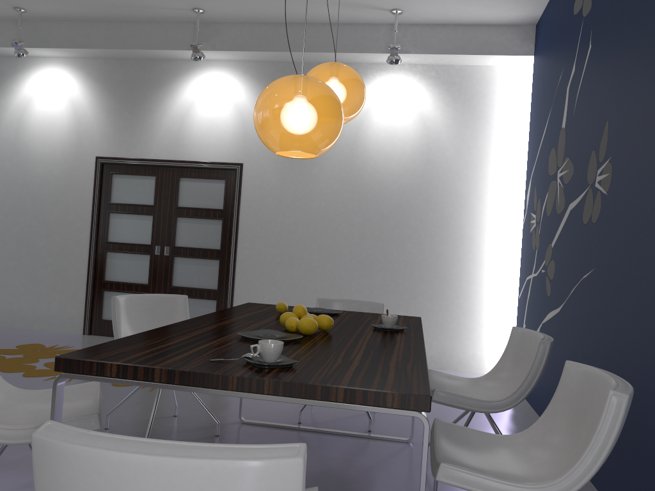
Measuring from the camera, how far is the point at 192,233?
21.0 feet

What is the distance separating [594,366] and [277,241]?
3728 mm

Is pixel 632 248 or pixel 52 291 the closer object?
pixel 632 248

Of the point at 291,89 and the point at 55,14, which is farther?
the point at 55,14

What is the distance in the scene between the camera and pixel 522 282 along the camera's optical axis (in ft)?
17.6

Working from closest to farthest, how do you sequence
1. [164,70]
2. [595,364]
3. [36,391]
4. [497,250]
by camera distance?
[36,391], [595,364], [497,250], [164,70]

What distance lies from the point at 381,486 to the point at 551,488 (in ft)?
4.19

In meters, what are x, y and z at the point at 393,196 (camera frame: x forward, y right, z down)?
(6.03, 0.70, -0.52)

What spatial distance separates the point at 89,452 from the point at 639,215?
8.46 feet

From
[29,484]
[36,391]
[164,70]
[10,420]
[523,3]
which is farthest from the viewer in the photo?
[164,70]

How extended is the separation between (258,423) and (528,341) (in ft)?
5.81

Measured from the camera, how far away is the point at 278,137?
2118mm

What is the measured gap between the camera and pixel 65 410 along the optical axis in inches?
87.5

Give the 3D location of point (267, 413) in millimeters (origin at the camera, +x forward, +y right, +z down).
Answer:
(3951, -417, 1169)

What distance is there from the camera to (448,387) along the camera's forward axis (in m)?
3.06

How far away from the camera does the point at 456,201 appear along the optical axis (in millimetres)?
5929

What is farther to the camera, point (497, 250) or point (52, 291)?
point (52, 291)

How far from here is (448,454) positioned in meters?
1.99

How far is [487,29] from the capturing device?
18.4ft

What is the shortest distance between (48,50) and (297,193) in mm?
3270

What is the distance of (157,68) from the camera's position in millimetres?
6452

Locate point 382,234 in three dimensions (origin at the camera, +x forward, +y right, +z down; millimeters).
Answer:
(6036, 589, -112)

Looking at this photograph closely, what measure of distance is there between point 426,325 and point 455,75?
2636mm
